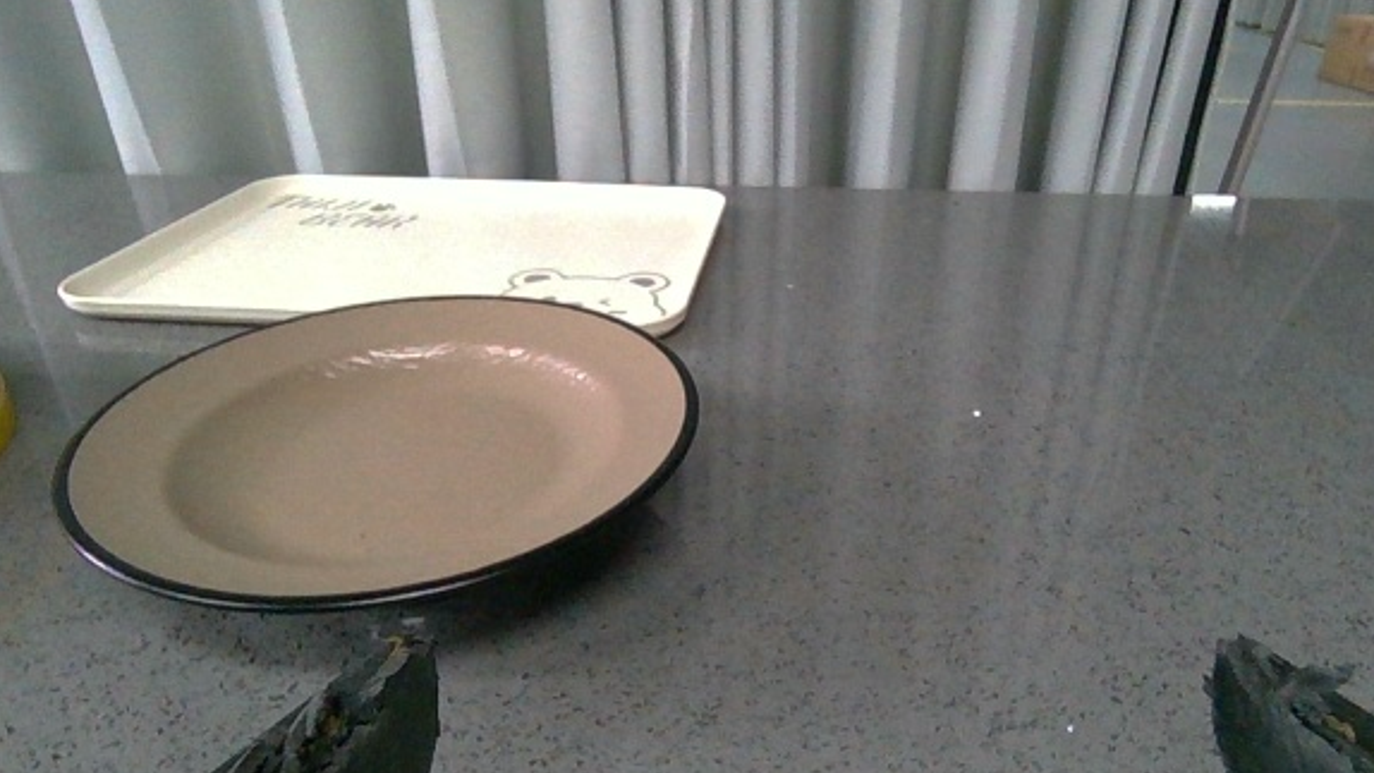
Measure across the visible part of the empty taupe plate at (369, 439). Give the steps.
Actual span ≈ 21.8 cm
Edge pixels: (55, 510), (697, 400)
Span in the image = √((697 - 55)² + (510 - 400)²) = 651 px
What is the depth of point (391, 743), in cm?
8.9
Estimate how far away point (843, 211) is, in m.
0.756
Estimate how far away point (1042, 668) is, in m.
0.307
